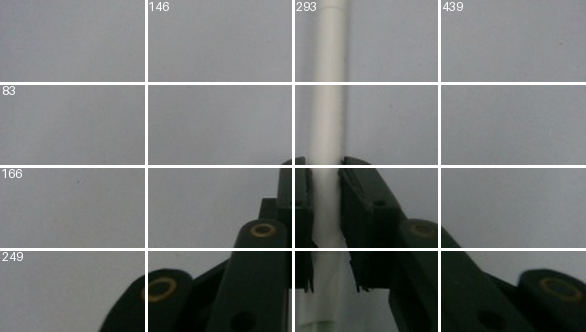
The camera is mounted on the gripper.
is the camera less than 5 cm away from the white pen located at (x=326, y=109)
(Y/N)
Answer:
N
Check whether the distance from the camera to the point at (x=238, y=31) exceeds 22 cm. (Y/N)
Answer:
N
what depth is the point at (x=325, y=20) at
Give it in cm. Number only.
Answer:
12.6
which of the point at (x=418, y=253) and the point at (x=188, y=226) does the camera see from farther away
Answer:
point at (x=188, y=226)
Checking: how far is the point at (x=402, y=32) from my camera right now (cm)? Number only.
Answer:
12.3
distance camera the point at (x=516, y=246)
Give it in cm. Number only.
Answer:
10.6
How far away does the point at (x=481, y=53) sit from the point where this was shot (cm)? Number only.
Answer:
11.9
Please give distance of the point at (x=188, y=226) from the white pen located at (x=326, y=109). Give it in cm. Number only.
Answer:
7.0
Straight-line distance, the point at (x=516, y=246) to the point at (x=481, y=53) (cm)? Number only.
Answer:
7.5
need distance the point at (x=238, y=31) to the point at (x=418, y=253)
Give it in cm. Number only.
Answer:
11.3
